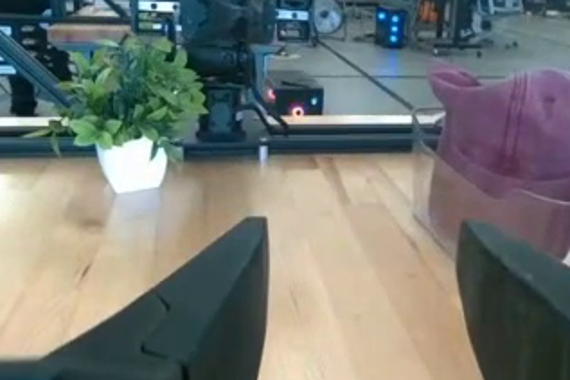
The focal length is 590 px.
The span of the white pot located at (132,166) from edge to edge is 0.067 m.
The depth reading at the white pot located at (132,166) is 0.596 m.
